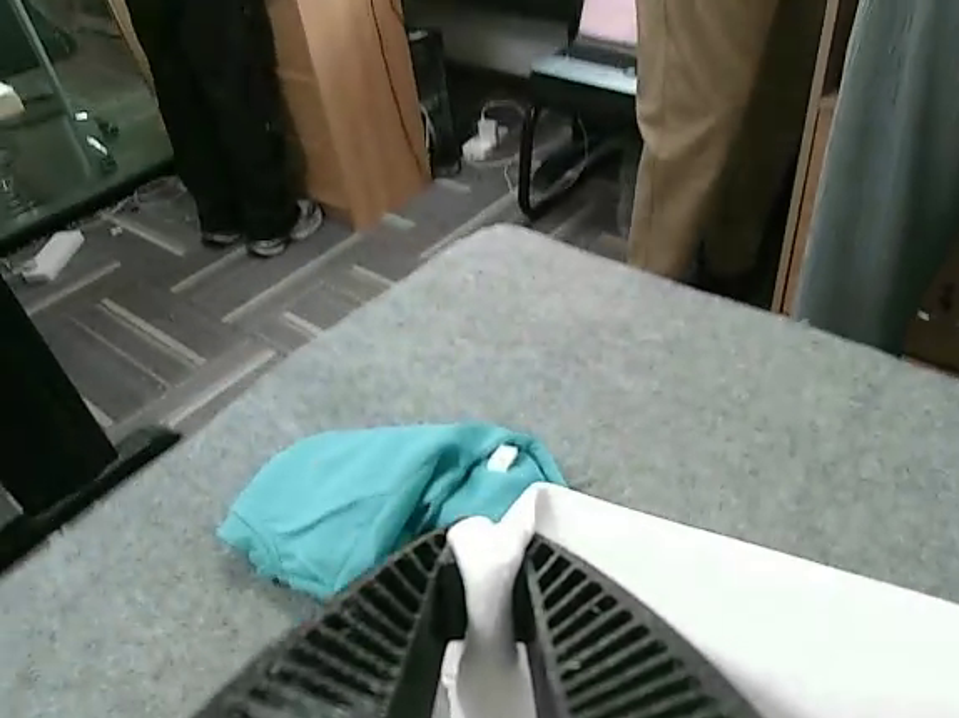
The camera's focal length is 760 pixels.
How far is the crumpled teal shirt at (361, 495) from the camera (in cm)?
46.2
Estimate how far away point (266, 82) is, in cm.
182.3
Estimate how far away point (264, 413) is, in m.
0.563
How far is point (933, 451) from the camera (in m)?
0.490
